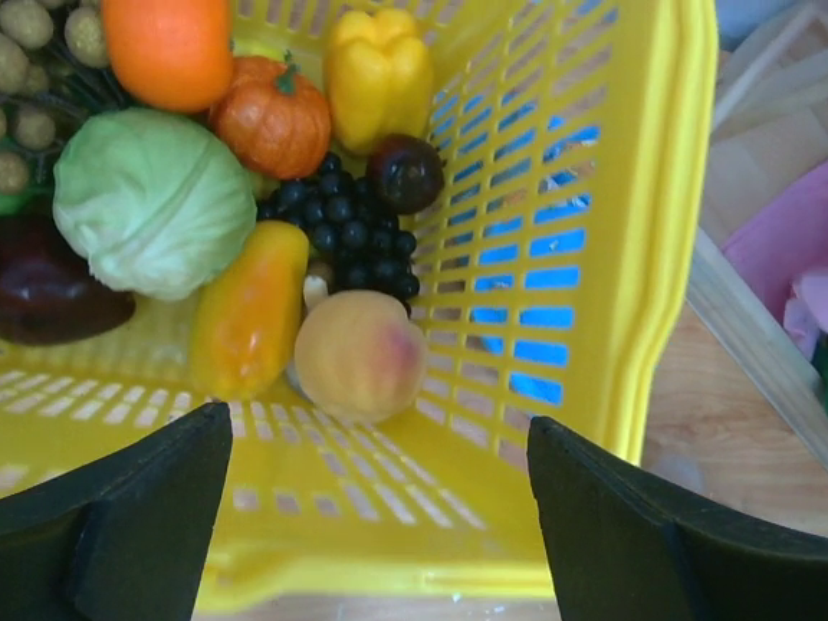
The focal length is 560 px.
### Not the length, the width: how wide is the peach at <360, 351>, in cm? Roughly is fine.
8 centimetres

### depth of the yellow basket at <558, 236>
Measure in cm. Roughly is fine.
25 centimetres

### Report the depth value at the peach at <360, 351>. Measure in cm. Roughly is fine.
30 centimetres

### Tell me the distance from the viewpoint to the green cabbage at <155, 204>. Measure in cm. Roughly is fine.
27 centimetres

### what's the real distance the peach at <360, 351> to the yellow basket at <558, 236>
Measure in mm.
118 millimetres

